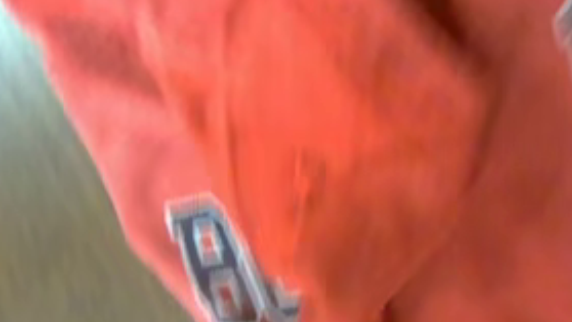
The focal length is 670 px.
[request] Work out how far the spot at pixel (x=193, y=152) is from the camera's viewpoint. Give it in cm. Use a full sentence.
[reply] The spot at pixel (x=193, y=152) lies at roughly 22.5 cm from the camera.
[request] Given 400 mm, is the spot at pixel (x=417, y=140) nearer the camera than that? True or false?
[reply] True
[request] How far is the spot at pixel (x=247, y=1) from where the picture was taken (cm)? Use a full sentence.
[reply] The camera sees the spot at pixel (x=247, y=1) at a depth of 20.2 cm.
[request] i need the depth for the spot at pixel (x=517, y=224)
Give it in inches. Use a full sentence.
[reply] Looking through the camera, the spot at pixel (x=517, y=224) is about 7.6 in away.
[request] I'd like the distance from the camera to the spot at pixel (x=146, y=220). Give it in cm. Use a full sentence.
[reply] The depth of the spot at pixel (x=146, y=220) is 23.7 cm.
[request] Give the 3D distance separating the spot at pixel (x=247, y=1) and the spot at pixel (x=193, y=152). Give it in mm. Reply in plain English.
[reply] Straight-line distance, the spot at pixel (x=247, y=1) to the spot at pixel (x=193, y=152): 55 mm.
